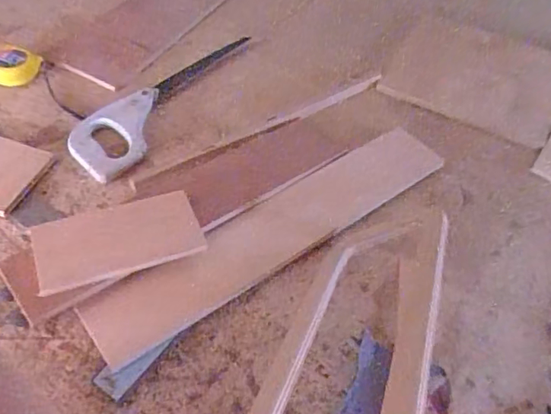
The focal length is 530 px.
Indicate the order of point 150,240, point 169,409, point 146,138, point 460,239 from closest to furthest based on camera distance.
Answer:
point 169,409 < point 150,240 < point 460,239 < point 146,138

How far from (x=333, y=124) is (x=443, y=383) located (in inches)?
13.69

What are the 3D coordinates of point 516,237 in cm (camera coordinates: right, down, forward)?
(29.4, 3.8, 64.1)

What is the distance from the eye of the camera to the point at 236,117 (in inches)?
27.84

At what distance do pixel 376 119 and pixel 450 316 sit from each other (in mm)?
281

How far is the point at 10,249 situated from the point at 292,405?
1.178ft

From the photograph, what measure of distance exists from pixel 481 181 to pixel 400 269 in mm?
180

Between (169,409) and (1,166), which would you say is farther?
(1,166)

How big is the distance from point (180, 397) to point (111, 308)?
0.117m

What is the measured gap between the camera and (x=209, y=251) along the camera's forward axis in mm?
580

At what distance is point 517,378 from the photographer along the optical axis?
0.544m

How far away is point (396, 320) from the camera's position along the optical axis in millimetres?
577

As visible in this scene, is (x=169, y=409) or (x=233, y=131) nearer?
(x=169, y=409)

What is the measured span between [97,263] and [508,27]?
748mm

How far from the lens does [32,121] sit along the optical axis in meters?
0.708

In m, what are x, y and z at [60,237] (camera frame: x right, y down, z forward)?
(-0.237, 0.034, 0.580)

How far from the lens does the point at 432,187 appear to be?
662 millimetres

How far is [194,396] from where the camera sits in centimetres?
52.0

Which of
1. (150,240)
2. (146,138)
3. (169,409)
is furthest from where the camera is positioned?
(146,138)

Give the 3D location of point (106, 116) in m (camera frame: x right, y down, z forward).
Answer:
(-0.224, -0.121, 0.699)

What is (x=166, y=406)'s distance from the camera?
51.1cm

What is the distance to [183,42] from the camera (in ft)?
2.552

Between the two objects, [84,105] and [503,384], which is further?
[84,105]
